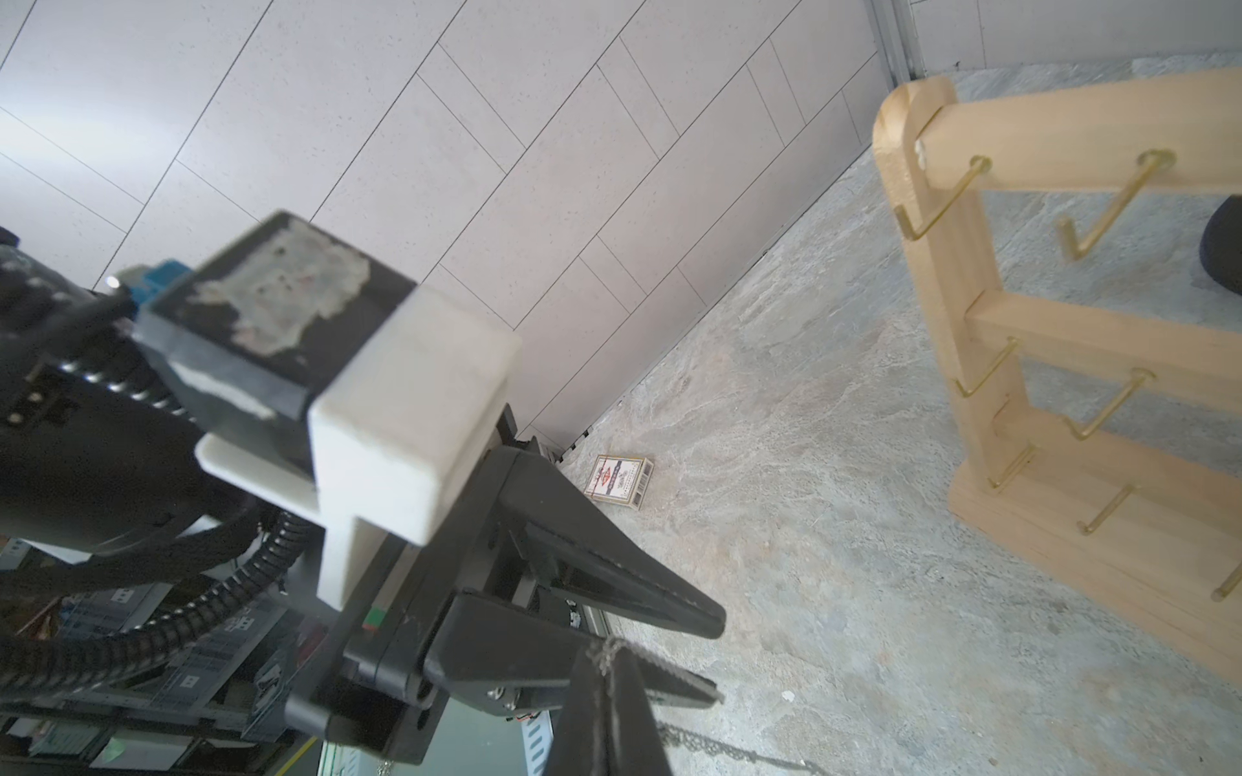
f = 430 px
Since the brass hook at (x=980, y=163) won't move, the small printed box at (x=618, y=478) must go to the right in the image to meet it.
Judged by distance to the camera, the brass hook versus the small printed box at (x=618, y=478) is closer.
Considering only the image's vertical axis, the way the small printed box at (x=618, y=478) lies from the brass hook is down.
